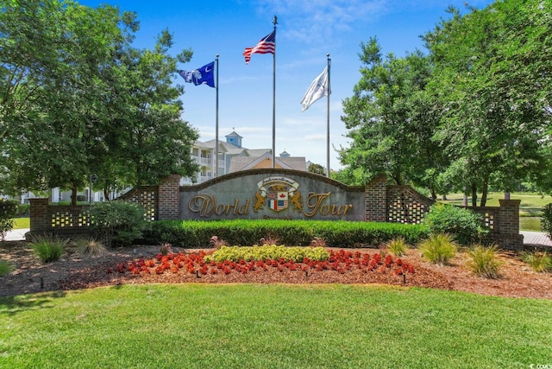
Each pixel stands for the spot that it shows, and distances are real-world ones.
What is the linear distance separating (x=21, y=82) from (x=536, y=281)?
14646mm

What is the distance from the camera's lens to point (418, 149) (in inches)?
499

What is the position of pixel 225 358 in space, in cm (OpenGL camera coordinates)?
(-53, -180, -342)

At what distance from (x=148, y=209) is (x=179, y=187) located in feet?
4.48

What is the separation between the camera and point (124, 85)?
40.0 feet

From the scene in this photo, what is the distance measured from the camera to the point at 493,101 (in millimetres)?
7906

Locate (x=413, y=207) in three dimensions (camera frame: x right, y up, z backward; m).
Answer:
(4.75, -0.80, -11.34)

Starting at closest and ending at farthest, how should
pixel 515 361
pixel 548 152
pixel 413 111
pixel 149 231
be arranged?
pixel 515 361
pixel 548 152
pixel 149 231
pixel 413 111

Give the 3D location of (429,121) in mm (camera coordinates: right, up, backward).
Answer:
(5624, 2313, -12062)

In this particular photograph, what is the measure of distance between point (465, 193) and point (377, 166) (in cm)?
328

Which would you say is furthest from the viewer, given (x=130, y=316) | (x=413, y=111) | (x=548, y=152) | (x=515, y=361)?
(x=413, y=111)

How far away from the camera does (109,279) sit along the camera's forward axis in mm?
6391

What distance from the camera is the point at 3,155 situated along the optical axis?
869cm

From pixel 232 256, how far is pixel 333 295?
2.95 meters

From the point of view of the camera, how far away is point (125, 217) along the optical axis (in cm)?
948

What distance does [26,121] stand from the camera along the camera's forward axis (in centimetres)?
859

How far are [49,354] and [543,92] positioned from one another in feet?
30.5

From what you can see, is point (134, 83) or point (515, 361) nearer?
point (515, 361)

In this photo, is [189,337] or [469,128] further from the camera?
[469,128]

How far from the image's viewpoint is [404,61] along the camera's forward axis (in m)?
13.7

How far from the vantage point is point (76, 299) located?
5270 millimetres

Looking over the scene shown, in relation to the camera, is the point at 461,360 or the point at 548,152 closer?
the point at 461,360

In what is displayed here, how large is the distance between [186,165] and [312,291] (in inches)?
391
